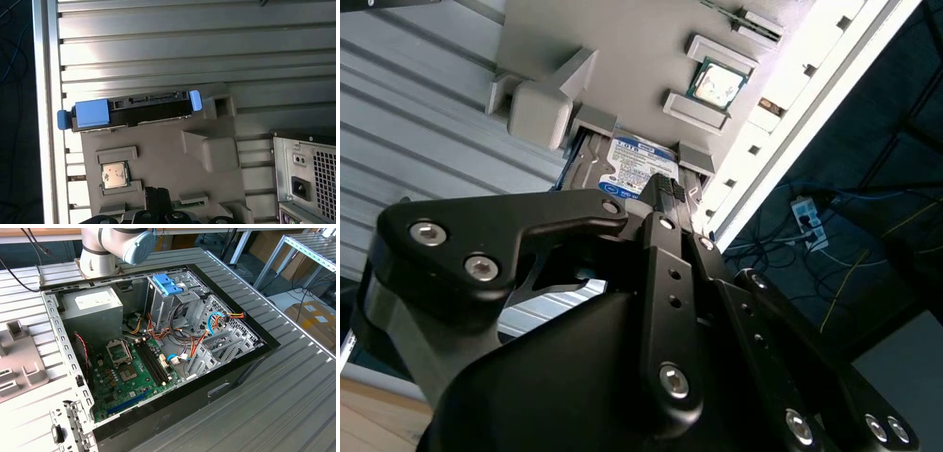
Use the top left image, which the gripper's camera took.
(1) How far should the jaws open to grab the processor chip at (114, 174)?
Solution: 38mm
(2) Depth check: which is nearer the camera, the disk at (130, 107) or the grey fixture plate at (171, 163)?
Solution: the disk
(3) Out of the ribbed metal table at (158, 29) and the computer case at (310, 188), which is closer in?
Solution: the computer case
